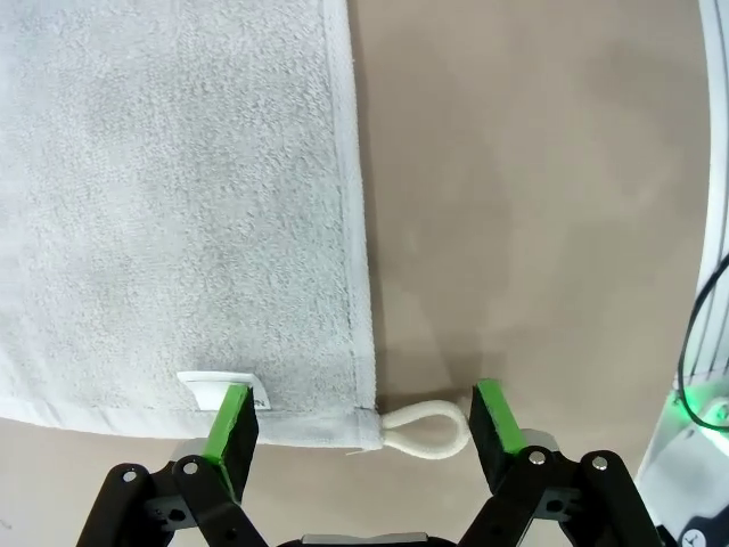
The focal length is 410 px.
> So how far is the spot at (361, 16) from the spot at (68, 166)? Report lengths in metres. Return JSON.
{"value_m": 0.116}
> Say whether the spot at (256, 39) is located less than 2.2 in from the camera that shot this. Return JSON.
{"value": false}
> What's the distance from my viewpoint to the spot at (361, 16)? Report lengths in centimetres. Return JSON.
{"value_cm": 10.7}
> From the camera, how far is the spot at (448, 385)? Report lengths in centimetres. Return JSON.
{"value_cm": 15.0}
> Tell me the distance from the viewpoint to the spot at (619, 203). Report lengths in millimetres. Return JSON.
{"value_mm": 125}
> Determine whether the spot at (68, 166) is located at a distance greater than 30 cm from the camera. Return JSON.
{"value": false}
